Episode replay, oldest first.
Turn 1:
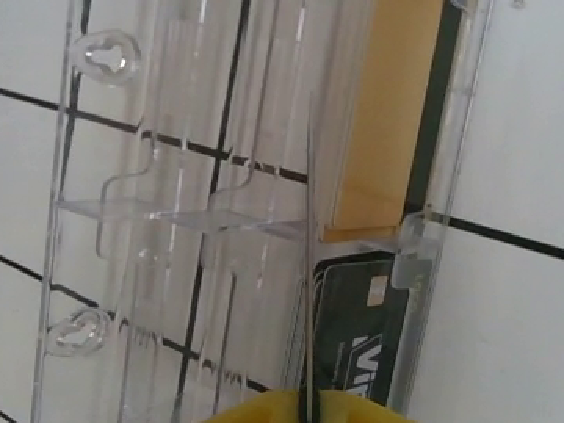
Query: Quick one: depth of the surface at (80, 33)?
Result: Approx. 328 mm
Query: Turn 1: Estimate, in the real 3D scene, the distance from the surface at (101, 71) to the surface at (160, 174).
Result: Approx. 66 mm
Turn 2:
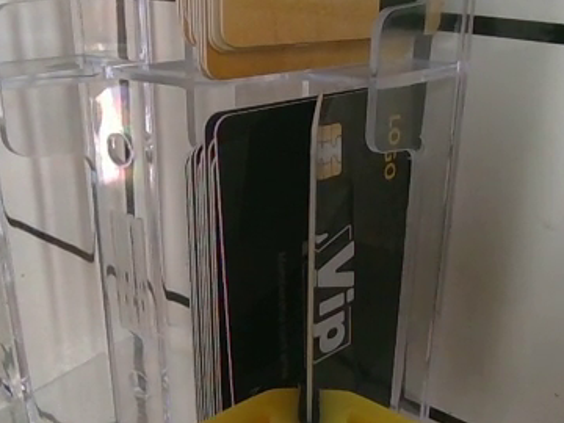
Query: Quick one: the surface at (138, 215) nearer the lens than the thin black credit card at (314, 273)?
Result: No
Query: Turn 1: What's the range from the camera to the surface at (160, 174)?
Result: Approx. 307 mm
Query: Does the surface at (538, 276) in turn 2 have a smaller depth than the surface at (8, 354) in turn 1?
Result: Yes
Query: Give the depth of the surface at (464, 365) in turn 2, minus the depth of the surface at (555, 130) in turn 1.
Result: -57 mm
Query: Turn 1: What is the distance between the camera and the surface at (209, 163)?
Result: Approx. 290 mm
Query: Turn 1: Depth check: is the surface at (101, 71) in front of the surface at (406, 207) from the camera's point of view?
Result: No
